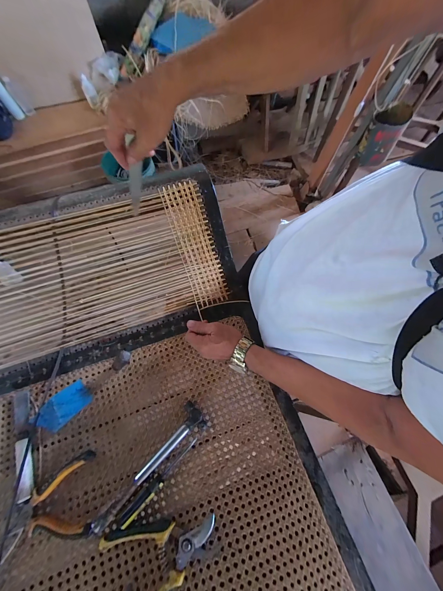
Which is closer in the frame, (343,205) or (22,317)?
(343,205)

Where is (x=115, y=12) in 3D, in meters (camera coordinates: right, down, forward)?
(-0.656, -1.753, 1.340)

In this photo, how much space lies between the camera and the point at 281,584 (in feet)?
1.125

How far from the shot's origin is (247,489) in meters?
0.393

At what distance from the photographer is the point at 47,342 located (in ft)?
1.599

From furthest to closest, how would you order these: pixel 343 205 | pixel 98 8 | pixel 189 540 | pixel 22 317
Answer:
pixel 98 8 > pixel 22 317 > pixel 189 540 > pixel 343 205

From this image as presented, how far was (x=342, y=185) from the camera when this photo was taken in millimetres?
1366

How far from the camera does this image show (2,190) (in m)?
1.430

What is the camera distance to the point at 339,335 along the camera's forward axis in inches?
10.12

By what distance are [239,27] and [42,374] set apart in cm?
66.7

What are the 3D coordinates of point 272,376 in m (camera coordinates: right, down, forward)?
(0.090, 0.141, 0.376)

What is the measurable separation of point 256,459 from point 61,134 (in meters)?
1.901

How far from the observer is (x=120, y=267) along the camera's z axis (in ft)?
1.671

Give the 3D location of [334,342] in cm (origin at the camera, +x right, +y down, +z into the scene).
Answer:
(14.0, 5.9, 26.8)

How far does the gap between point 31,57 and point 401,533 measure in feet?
8.024

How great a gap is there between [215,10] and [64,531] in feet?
7.404

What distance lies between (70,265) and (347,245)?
0.542 metres

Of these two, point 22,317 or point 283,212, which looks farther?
point 283,212

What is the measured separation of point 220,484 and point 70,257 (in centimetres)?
55.5

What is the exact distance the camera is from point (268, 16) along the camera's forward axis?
9.42 inches

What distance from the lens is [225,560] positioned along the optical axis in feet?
1.165

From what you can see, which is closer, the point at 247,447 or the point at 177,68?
the point at 177,68

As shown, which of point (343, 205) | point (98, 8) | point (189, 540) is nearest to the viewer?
point (343, 205)
